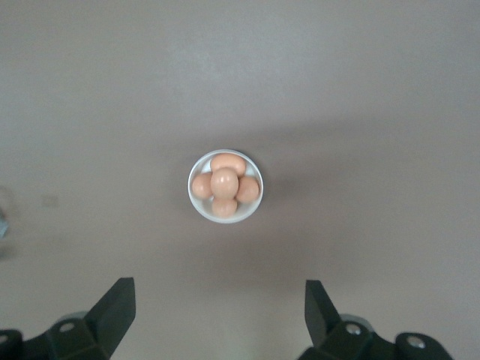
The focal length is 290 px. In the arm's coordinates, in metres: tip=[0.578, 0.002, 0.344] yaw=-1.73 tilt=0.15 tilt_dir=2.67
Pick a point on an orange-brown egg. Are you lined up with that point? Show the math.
Orange-brown egg: at (249, 190)
Going straight down, the gripper lands at: (242, 169)
Error right in the picture ≈ 0.012 m
Error up in the picture ≈ -0.031 m
Picture right, in the arm's axes = (cos(yaw), sin(yaw)) = (cos(-1.73), sin(-1.73)) = (-0.159, -0.987)
Picture up, in the arm's axes = (-sin(yaw), cos(yaw)) = (0.987, -0.159)
Move = error right · picture right + error up · picture up = 0.012 · (-0.159, -0.987) + (-0.031) · (0.987, -0.159) = (-0.033, -0.007) m
New position = tip + move = (0.578, 0.002) + (-0.033, -0.007) = (0.545, -0.005) m
Distance to move = √((-0.033)² + (-0.007)²) = 0.034 m
Lined up (within 0.02 m)? 0.034 ≥ 0.02, so no
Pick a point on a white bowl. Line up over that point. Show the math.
White bowl: at (245, 210)
Going straight down, the gripper lands at: (242, 169)
Error right in the picture ≈ 0.005 m
Error up in the picture ≈ -0.068 m
Picture right, in the arm's axes = (cos(yaw), sin(yaw)) = (cos(-1.73), sin(-1.73)) = (-0.159, -0.987)
Picture up, in the arm's axes = (-sin(yaw), cos(yaw)) = (0.987, -0.159)
Move = error right · picture right + error up · picture up = 0.005 · (-0.159, -0.987) + (-0.068) · (0.987, -0.159) = (-0.068, 0.006) m
New position = tip + move = (0.578, 0.002) + (-0.068, 0.006) = (0.510, 0.008) m
Distance to move = √((-0.068)² + 0.006²) = 0.068 m
Already lined up (within 0.02 m)? 0.068 ≥ 0.02, so no
